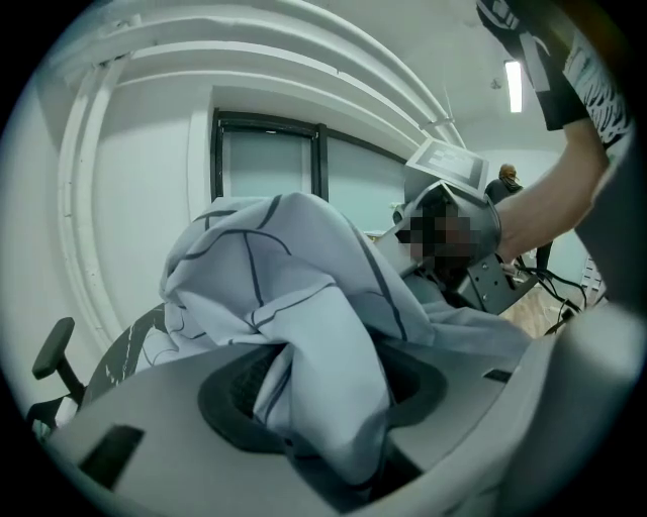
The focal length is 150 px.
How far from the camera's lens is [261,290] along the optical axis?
0.088 metres

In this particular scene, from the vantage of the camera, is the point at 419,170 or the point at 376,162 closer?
the point at 419,170

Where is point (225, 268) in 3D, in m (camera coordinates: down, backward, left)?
(0.008, -0.083, 0.058)

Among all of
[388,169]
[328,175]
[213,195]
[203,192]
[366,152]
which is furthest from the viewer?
[388,169]

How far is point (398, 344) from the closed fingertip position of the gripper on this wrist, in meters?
0.055

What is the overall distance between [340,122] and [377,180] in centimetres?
84.9

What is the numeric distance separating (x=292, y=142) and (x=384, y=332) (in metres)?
1.503

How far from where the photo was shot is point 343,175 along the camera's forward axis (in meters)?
1.443

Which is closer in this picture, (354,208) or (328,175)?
(328,175)

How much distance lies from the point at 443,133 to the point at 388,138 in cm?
80.3

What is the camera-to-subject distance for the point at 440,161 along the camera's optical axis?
0.317ft

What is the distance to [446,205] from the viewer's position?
0.317 ft

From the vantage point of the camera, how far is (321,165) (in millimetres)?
1230

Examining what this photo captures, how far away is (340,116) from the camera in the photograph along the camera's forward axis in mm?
1011

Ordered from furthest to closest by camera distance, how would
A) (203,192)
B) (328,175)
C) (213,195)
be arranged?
1. (328,175)
2. (213,195)
3. (203,192)

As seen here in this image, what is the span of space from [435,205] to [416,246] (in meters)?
0.041

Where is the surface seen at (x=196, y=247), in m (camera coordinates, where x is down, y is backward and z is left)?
(-0.004, -0.077, 0.075)

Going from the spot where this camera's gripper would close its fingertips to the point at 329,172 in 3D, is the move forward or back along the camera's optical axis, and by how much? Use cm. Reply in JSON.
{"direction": "forward", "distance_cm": 124.3}

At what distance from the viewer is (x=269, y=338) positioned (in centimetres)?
7.0

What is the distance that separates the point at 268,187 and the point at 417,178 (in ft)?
4.122

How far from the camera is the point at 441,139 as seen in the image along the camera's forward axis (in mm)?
1409

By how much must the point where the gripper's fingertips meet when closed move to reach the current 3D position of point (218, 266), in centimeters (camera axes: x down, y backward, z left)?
(-4.7, 2.8, 7.0)

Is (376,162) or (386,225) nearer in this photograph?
(376,162)

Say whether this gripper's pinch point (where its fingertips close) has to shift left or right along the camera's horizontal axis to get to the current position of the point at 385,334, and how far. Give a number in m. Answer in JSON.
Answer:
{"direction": "right", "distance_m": 0.028}

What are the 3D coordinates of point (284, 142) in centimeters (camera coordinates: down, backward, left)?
(-95.9, -110.8, 31.6)

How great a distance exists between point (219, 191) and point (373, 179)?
5.311 feet

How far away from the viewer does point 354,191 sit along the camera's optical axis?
1.557 m
